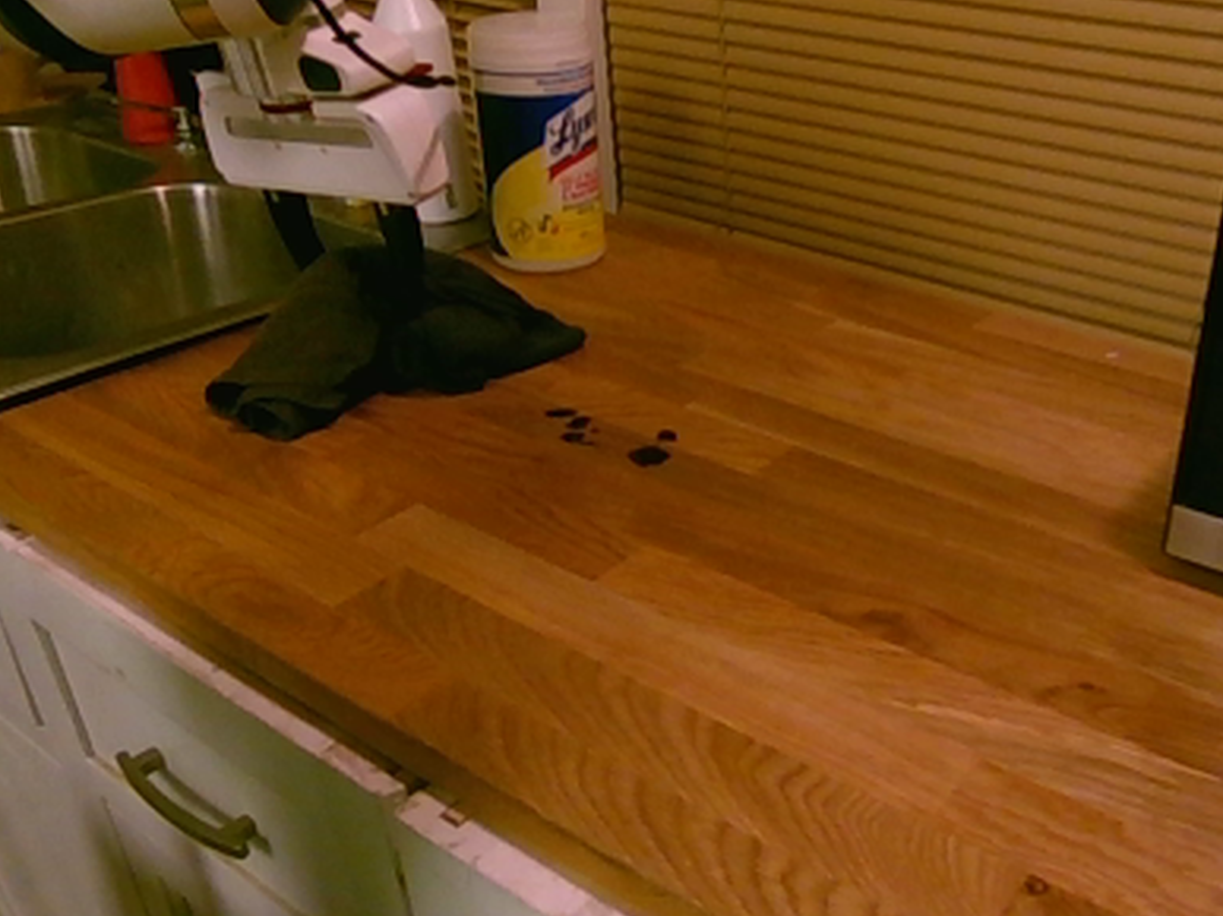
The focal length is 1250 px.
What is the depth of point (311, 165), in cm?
87.6
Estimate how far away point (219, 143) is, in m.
0.909
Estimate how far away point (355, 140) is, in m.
0.845
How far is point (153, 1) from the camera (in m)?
0.702
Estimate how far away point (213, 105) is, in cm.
88.9
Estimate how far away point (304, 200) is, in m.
0.932
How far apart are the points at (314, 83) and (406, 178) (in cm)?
7.9
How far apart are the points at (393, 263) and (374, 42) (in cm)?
15.3
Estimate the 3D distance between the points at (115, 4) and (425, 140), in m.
0.197
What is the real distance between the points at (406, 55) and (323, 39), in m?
0.052
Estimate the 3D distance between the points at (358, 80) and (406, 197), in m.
0.082
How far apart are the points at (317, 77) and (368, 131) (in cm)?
4.4
